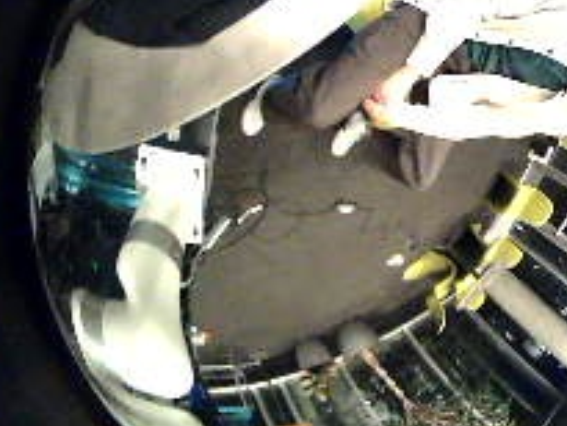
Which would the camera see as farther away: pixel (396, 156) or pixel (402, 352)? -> pixel (402, 352)
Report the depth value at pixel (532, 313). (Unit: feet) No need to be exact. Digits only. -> 4
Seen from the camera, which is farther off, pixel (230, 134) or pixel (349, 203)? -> pixel (349, 203)
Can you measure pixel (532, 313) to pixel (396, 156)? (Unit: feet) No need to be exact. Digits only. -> 11
